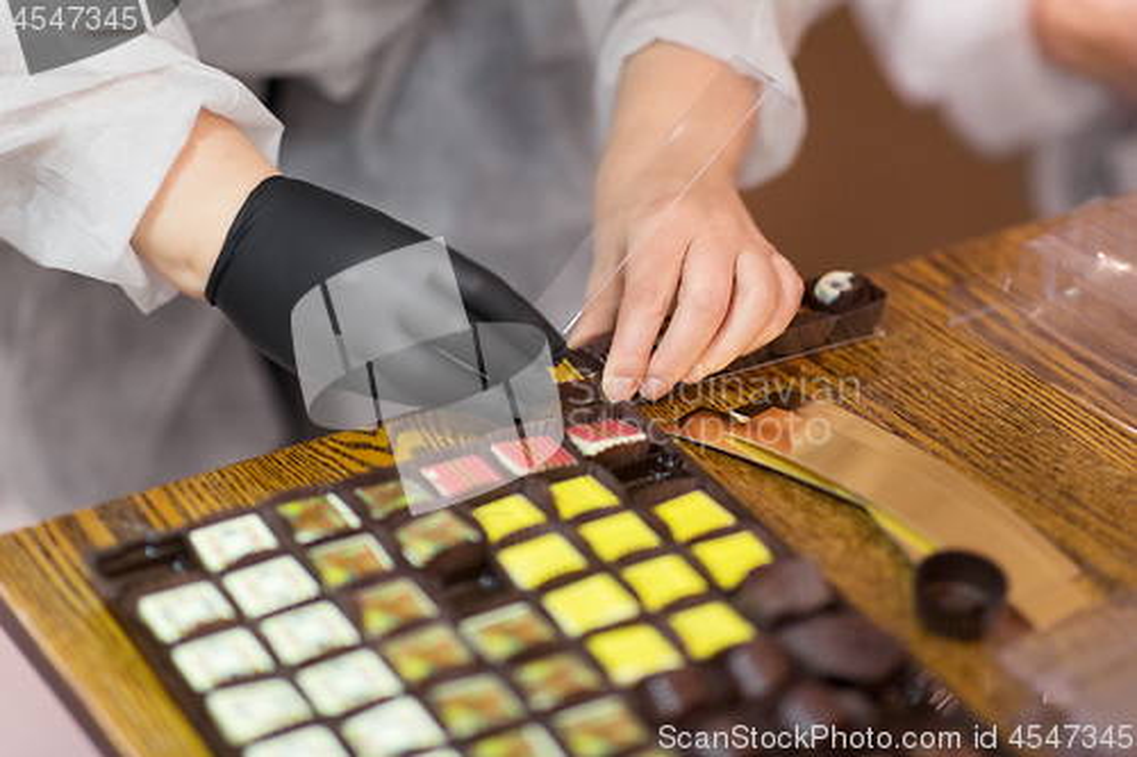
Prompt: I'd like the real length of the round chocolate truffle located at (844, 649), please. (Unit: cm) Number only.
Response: 4.3

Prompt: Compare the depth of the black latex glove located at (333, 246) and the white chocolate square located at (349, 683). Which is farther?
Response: black latex glove

